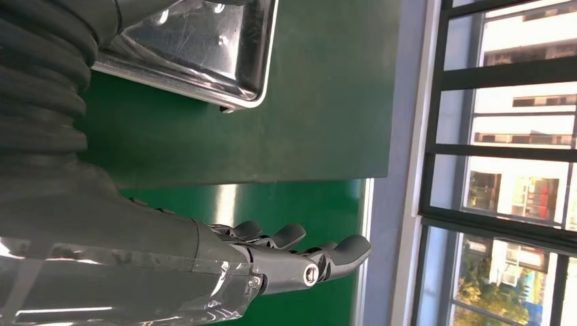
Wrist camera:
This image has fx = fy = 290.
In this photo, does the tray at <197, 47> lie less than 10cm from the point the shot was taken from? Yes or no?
no

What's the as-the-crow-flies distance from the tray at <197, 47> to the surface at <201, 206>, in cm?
22cm

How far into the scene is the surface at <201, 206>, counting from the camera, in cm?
38cm

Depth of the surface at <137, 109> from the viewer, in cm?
28cm

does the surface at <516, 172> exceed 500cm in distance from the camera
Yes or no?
no

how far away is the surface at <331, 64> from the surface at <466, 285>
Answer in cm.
306cm

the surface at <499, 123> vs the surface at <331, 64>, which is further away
the surface at <499, 123>

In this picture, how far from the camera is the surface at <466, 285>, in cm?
274cm

